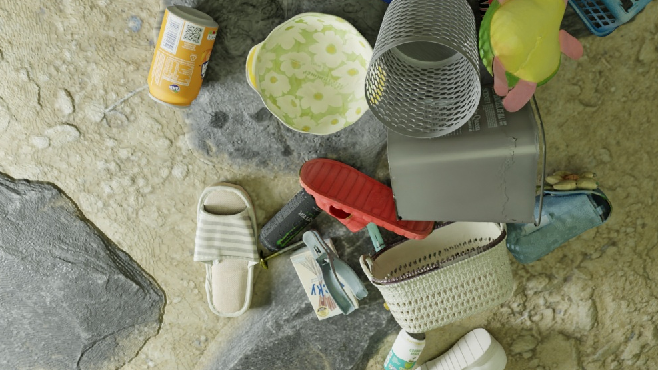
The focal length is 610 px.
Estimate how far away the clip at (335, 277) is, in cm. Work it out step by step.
Opposite edges: (305, 231), (356, 308)
Physical size across the line of sight: about 16.5 cm
Size in the image = sqrt((356 - 305)^2 + (308 - 231)^2) = 92 px
Depth = focal length * physical size / size in the image = 610 * 16.5 / 92 = 109.4 cm
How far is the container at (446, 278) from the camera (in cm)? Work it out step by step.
Opposite edges: (366, 276), (505, 225)
Physical size across the line of sight: about 25.3 cm
Size in the image = sqrt((505 - 366)^2 + (276 - 225)^2) = 148 px
Depth = focal length * physical size / size in the image = 610 * 25.3 / 148 = 104.3 cm
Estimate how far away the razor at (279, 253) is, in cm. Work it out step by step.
Opposite edges: (261, 265), (302, 240)
Physical size across the line of sight: about 8.8 cm
Size in the image = sqrt((302 - 261)^2 + (265 - 240)^2) = 48 px
Depth = focal length * physical size / size in the image = 610 * 8.8 / 48 = 111.8 cm
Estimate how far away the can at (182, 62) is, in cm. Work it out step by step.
Opposite edges: (194, 9), (168, 104)
Physical size across the line of sight: about 15.3 cm
Size in the image = sqrt((194 - 168)^2 + (104 - 9)^2) = 98 px
Depth = focal length * physical size / size in the image = 610 * 15.3 / 98 = 95.2 cm
